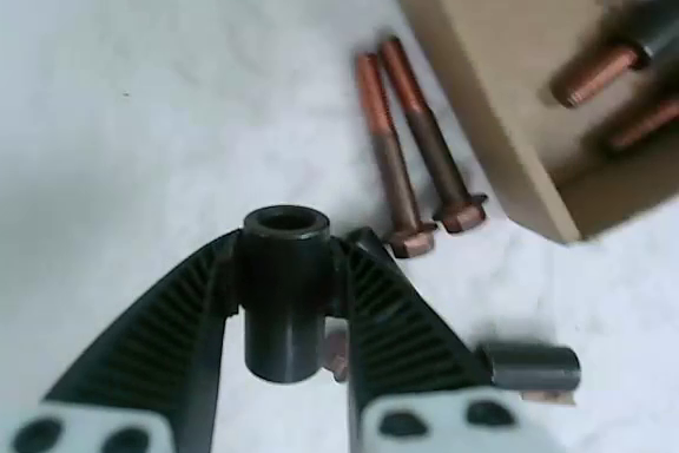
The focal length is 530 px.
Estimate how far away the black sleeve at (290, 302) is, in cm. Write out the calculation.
Real size ≈ 4.2 cm
Opposite edges: (287, 205), (293, 383)
Size in the image = sqrt((293 - 287)^2 + (383 - 205)^2) = 178 px
Distance from the camera = focal length * real size / size in the image = 530 * 4.2 / 178 = 12.5 cm
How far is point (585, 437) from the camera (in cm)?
20.8
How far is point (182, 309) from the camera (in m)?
0.10
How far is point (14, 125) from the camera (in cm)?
18.4
